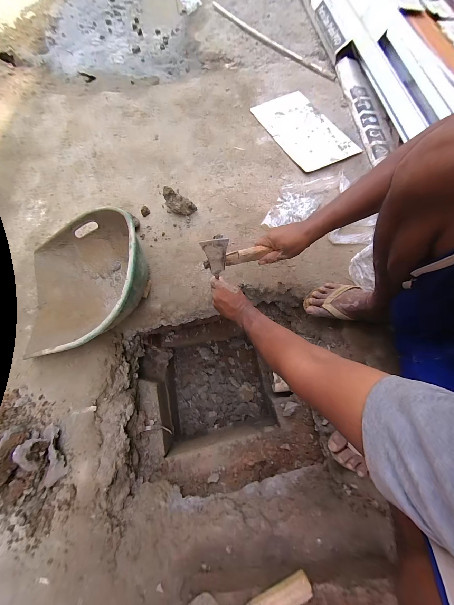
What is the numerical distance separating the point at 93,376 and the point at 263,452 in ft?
1.77

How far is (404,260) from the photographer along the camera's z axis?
301mm

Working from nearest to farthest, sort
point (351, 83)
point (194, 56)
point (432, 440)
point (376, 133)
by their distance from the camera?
point (432, 440) → point (376, 133) → point (351, 83) → point (194, 56)

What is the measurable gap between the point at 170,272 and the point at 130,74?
1.18 m

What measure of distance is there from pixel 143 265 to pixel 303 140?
0.79 m

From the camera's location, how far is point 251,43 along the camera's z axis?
107.9 cm

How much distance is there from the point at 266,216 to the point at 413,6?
143.5 centimetres

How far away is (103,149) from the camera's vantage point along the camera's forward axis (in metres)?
0.86

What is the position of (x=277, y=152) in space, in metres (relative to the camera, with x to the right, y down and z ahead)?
(0.195, -0.579, 0.808)

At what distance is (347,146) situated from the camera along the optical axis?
79.3cm

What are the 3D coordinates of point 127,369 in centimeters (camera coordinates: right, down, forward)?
(-31.5, 21.2, 66.7)

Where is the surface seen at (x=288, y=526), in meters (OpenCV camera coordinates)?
(0.132, 0.479, 0.450)

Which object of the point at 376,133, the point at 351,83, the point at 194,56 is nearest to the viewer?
the point at 376,133

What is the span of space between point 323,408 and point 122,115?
1286mm

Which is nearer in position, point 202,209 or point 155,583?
point 155,583

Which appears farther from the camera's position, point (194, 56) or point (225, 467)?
point (194, 56)

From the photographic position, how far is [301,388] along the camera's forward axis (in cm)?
27.1

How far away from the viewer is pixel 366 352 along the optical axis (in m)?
0.55

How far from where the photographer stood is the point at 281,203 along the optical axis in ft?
2.34

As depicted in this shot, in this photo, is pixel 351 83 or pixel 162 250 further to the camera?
pixel 351 83

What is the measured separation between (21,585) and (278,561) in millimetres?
543

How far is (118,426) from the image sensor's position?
1.889 ft

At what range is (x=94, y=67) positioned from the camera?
110.3cm
